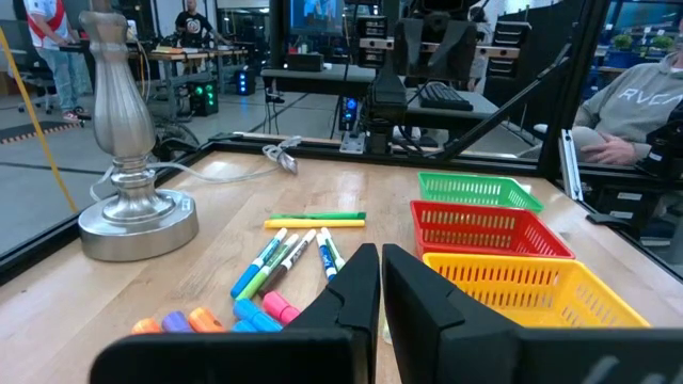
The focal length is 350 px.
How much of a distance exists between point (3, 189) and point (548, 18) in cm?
491.6

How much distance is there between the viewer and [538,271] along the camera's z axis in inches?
12.87

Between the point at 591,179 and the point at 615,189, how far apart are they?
0.054 meters

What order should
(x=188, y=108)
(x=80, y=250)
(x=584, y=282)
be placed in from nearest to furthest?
(x=584, y=282)
(x=80, y=250)
(x=188, y=108)

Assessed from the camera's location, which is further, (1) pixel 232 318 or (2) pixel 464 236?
(2) pixel 464 236

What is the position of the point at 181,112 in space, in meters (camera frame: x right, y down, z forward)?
(-2.048, -1.046, 4.335)

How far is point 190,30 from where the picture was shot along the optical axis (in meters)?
4.130

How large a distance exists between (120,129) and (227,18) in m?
5.076

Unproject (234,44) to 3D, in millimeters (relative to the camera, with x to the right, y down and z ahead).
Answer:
(-1500, -2061, 4681)

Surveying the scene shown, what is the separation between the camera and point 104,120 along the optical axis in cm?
35.9

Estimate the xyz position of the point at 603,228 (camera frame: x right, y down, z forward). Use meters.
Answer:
(0.397, 0.051, 0.524)

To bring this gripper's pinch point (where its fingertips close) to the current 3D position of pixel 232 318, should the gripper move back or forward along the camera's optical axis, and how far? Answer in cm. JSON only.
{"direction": "forward", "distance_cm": 20.7}

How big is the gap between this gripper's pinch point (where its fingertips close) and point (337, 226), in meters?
0.375

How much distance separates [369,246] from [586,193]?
0.798m

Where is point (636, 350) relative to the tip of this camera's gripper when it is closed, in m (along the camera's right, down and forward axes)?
(0.020, -0.003, -0.075)

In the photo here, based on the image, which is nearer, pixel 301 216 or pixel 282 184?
pixel 301 216

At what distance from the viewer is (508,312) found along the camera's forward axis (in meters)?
0.339

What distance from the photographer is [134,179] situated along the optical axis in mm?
393

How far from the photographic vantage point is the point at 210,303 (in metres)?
0.332

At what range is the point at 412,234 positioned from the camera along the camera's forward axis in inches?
18.80

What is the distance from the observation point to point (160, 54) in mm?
3787

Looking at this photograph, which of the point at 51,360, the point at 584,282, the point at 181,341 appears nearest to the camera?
the point at 181,341

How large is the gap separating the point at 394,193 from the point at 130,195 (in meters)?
0.395

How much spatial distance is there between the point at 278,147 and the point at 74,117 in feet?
14.501

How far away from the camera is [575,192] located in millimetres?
633

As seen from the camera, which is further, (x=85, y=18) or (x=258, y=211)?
(x=258, y=211)

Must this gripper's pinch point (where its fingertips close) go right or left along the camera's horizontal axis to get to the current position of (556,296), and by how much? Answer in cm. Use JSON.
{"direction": "right", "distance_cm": 19.7}
